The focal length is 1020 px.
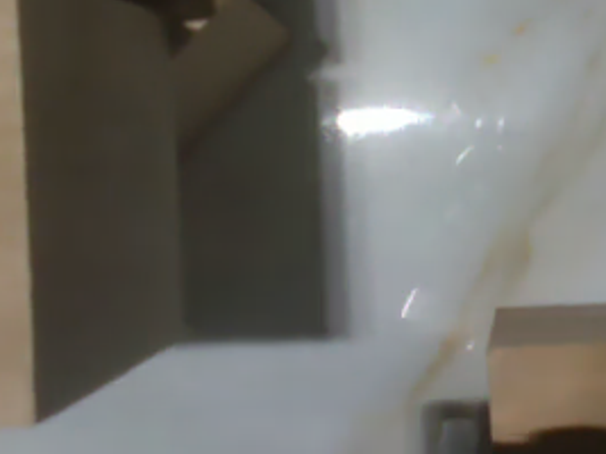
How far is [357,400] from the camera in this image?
246 mm

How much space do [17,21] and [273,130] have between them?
0.378 ft

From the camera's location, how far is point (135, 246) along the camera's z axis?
16.8 cm

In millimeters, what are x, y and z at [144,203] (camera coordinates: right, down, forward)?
(-25, -4, 173)

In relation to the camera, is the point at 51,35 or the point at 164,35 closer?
the point at 51,35

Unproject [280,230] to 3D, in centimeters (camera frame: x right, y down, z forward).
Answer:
(-0.5, 0.1, 24.7)

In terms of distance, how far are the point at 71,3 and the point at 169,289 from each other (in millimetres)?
55

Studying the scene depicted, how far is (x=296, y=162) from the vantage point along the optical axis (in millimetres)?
246

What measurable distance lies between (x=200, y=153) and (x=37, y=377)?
11.9 cm

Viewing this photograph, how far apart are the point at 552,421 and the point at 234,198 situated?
4.16 inches

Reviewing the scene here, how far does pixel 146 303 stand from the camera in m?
0.17

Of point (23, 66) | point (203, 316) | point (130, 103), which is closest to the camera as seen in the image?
point (23, 66)

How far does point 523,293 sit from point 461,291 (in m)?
0.01

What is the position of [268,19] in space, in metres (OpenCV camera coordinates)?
(-0.007, -0.044, 0.222)

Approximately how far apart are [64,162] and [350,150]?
0.349ft

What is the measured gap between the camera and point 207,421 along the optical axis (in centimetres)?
25.4

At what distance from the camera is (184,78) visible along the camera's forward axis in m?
0.20

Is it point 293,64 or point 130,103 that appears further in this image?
point 293,64

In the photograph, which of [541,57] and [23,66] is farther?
[541,57]

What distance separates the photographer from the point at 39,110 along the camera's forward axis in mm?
140

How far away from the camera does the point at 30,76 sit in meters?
0.14

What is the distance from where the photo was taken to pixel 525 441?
6.76 inches

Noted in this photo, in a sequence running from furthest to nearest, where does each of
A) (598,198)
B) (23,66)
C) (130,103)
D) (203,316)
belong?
(203,316)
(598,198)
(130,103)
(23,66)
